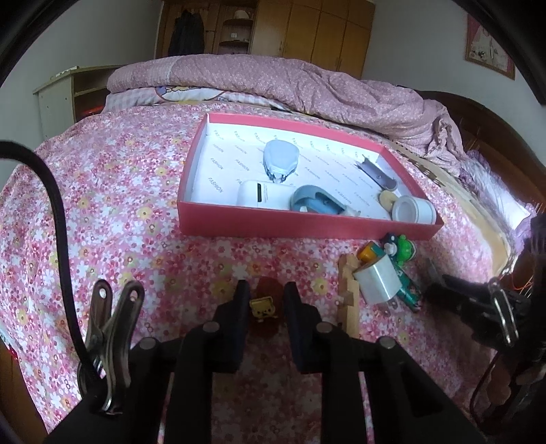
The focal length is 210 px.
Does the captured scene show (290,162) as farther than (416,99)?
No

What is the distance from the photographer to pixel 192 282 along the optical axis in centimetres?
12.6

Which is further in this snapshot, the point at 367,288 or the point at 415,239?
the point at 415,239

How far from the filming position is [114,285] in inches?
4.37

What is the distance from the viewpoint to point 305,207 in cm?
15.2

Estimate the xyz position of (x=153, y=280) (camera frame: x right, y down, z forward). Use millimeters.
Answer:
(-72, 31, 120)

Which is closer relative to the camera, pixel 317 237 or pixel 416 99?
pixel 317 237

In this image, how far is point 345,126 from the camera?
67.8cm

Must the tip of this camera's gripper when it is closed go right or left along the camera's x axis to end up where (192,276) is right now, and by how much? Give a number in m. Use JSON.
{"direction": "left", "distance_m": 0.046}

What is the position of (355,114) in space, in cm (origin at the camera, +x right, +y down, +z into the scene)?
(32.9, -42.9, 61.3)

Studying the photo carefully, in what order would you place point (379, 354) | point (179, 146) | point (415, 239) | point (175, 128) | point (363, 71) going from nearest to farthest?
1. point (379, 354)
2. point (415, 239)
3. point (179, 146)
4. point (175, 128)
5. point (363, 71)

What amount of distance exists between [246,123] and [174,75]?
0.580m

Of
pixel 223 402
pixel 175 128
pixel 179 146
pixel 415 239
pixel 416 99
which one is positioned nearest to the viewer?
pixel 223 402

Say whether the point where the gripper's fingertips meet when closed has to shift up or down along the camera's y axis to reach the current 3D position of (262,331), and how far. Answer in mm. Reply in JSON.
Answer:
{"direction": "down", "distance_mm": 23}

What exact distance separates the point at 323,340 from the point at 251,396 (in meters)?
0.059

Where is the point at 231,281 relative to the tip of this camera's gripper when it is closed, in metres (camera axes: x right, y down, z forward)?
(-0.021, -0.004, 0.002)

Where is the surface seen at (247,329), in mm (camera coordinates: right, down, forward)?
(-10, 56, 113)

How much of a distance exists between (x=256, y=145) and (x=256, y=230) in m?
0.146

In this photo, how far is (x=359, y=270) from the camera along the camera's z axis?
0.455 feet

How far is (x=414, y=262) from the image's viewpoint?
0.577 feet

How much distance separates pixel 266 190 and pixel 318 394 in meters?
0.147

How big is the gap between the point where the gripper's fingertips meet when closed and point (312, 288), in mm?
35

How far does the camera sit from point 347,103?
0.622m

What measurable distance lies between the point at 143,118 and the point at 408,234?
0.474 metres

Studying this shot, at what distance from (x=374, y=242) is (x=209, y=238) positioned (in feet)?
0.482

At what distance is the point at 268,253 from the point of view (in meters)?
0.149

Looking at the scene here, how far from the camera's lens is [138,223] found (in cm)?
14.5
